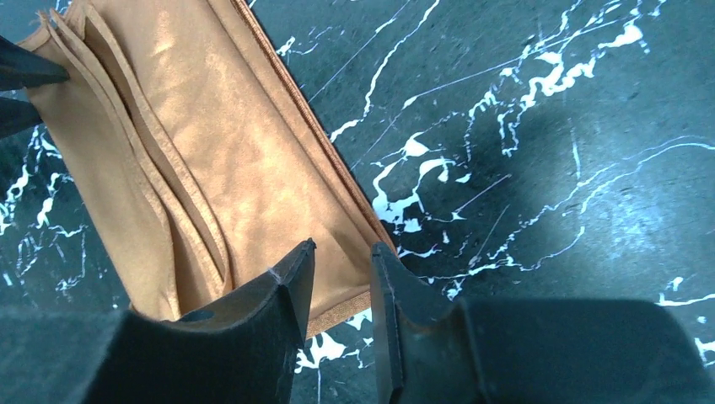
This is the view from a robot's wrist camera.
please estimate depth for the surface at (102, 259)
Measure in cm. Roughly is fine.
Its depth is about 26 centimeters.

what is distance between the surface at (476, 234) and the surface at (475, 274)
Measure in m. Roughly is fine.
I'd say 0.02 meters.

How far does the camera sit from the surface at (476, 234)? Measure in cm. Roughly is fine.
The depth is 15 centimeters.

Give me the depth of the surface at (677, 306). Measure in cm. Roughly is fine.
13 centimeters or so.

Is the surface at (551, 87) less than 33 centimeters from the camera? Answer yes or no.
Yes.

